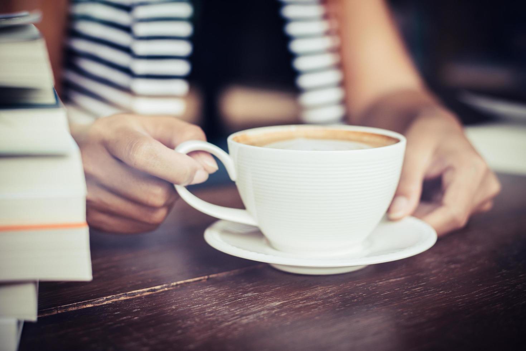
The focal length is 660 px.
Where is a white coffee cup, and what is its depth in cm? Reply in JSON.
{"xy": [308, 185], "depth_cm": 39.0}
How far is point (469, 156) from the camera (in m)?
0.516
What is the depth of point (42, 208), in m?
0.321
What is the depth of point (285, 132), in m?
0.473
